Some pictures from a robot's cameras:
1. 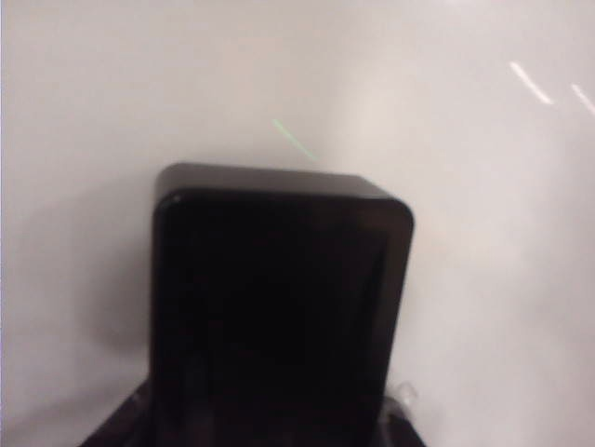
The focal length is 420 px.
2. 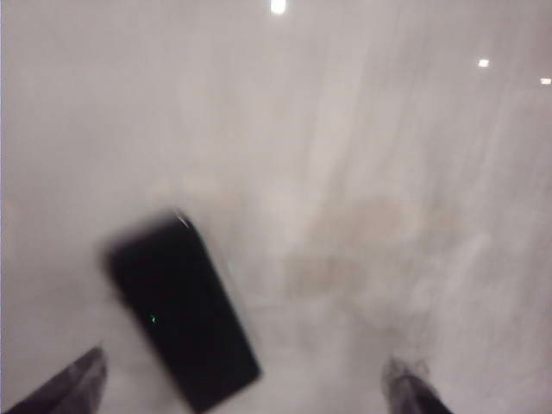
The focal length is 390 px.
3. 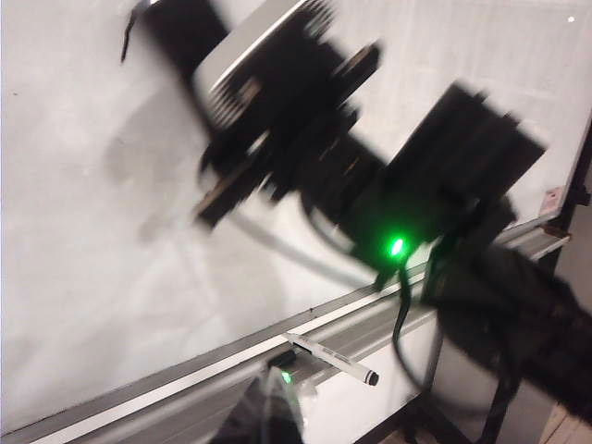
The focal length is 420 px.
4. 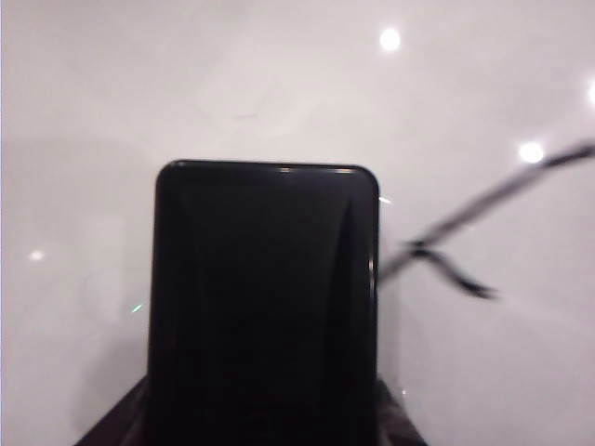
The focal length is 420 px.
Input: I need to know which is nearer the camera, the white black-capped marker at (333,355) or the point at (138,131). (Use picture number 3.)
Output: Pretty sure it's the point at (138,131).
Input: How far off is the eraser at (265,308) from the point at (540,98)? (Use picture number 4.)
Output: Close to 88 millimeters.
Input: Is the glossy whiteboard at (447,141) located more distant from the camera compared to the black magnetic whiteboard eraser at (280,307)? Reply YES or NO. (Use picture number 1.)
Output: YES
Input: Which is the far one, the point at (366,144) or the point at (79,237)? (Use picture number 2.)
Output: The point at (366,144) is the more distant one.
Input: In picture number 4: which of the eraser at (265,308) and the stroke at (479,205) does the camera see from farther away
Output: It would be the stroke.
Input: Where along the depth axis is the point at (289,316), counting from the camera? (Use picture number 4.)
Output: Maybe 90 millimeters.
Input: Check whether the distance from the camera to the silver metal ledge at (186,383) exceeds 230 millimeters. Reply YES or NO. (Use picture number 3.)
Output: YES
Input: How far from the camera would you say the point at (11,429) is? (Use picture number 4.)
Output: Its depth is about 150 millimeters.
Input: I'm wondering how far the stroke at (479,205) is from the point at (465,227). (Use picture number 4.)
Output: About 7 millimeters.
